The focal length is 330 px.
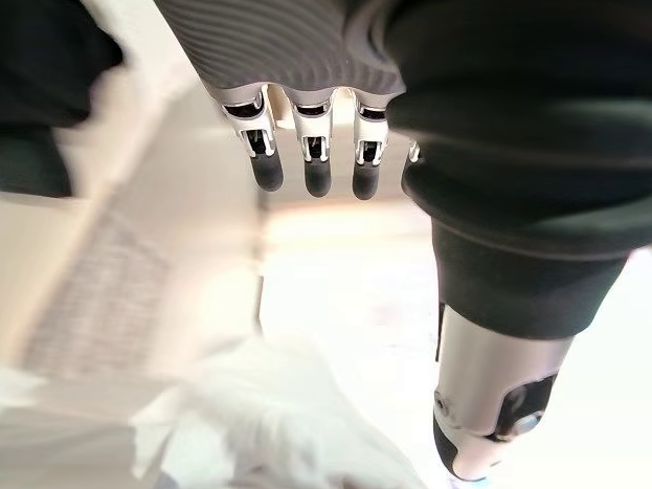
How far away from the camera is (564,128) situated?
0.044 m

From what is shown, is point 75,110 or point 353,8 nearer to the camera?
point 353,8

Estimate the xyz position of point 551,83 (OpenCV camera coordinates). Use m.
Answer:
(0.029, -0.021, 0.043)

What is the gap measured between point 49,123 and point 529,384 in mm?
488

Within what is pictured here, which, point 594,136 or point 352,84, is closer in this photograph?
point 594,136

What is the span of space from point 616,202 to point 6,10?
0.463 m

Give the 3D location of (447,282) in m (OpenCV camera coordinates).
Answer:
(0.024, 0.008, 0.065)

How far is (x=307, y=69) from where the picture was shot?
7.8 centimetres

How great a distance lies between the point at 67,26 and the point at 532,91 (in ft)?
1.578

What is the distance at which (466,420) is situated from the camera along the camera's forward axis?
73 millimetres

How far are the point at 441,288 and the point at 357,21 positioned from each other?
2.06 inches

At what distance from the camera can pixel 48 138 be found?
376 mm

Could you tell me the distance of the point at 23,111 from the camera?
0.337 metres

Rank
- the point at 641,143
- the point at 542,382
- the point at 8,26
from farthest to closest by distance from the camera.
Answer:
the point at 8,26
the point at 542,382
the point at 641,143

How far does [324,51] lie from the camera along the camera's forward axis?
0.071 meters

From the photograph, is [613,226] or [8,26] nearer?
[613,226]

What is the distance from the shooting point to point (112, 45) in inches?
16.85

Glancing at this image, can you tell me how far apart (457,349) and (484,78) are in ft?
0.169

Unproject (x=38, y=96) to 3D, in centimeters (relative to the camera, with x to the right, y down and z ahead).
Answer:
(-28.7, -14.7, 34.2)

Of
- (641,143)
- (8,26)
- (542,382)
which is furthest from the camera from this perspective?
(8,26)

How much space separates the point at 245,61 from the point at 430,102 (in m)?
0.050

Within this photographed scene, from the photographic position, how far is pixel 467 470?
78mm

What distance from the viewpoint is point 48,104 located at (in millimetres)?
357
